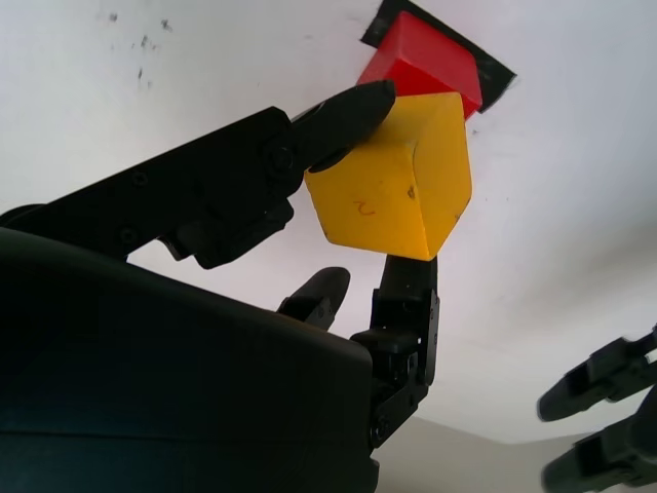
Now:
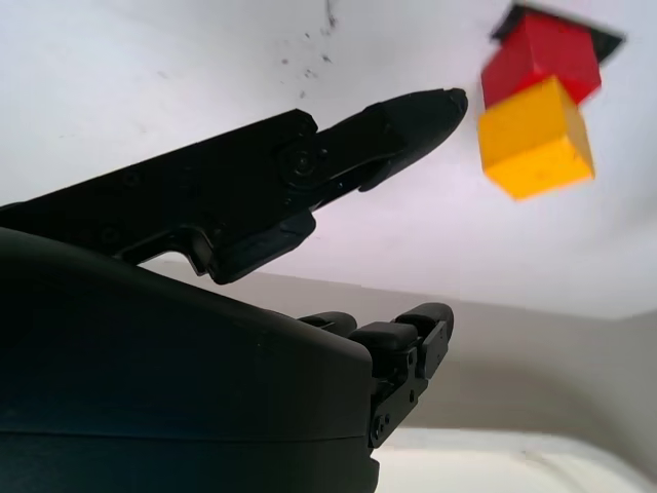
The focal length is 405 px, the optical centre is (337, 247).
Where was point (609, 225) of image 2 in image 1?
[504, 321]
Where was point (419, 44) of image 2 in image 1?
[279, 28]
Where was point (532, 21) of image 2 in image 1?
[407, 19]
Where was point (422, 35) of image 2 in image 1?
[282, 15]
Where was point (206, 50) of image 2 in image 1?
out of view
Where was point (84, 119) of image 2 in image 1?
out of view
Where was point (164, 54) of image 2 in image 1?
out of view
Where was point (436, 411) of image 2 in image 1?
out of view
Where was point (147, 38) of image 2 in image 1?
out of view
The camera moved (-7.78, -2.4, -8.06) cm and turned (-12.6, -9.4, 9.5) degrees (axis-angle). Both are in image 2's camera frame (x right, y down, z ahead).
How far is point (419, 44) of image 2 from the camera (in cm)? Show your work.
In image 1: (279, 28)
Lens distortion: small
Corrected for the turn = (279, 28) rotated by (12.6, 9.4, -9.5) degrees = (294, -89)
Parallax in y = -89 − 44 = -133 px
Pixels from centre = -89 − 247 = -336 px
Depth = (focal length × move down − pixels from centre × move ahead) / parallax = (405 × (-2.4) − (-336) × (-8.06)) / (-133) = (-972 − 2708.16) / (-133) = -3680.16 / (-133) = 27.7 cm
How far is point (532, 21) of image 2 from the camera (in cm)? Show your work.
In image 1: (407, 19)
Lens distortion: small
Corrected for the turn = (407, 19) rotated by (12.6, 9.4, -9.5) degrees = (441, -148)
Parallax in y = -148 − 21 = -169 px
Pixels from centre = -148 − 247 = -395 px
Depth = (focal length × move down − pixels from centre × move ahead) / parallax = (405 × (-2.4) − (-395) × (-8.06)) / (-169) = (-972 − 3183.7) / (-169) = -4155.7 / (-169) = 24.6 cm
